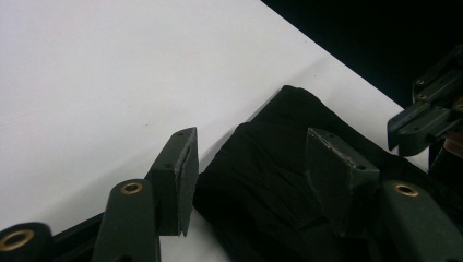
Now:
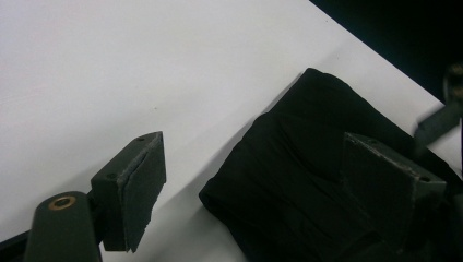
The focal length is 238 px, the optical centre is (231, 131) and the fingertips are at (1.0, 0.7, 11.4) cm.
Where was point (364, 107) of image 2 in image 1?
[330, 117]
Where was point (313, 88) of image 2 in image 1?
[288, 102]
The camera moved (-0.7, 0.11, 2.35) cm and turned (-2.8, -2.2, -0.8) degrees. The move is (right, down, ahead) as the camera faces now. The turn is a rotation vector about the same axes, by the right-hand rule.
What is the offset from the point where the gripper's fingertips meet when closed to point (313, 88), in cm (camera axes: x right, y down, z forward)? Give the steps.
Same point in image 1: (288, 102)
Lens distortion: small
With the camera's turn undone = (288, 102) rotated by (2.8, 2.2, 0.8) degrees = (299, 91)
Disparity in x = 299 − 313 = -14 px
Pixels from centre = 299 − 231 = 68 px
Depth = (focal length × move right − pixels from centre × move ahead) ÷ disparity = (238 × (-0.7) − 68 × 2.35) ÷ (-14) = (-166.6 − 159.8) ÷ (-14) = -326.4 ÷ (-14) = 23.3 cm
Right of the camera = (x − centre x) × depth ÷ focal length = (313 − 231) × 23.3 ÷ 238 = 8.0 cm
Down from the camera = (y − centre y) × depth ÷ focal length = (88 − 131) × 23.3 ÷ 238 = -4.2 cm
Offset = (right, down, depth) − fingertips = (8.0, -4.2, 23.3) − (1.0, 0.7, 11.4) = (7.0, -4.9, 11.9) cm
Would the fingertips close on that exact spot? no
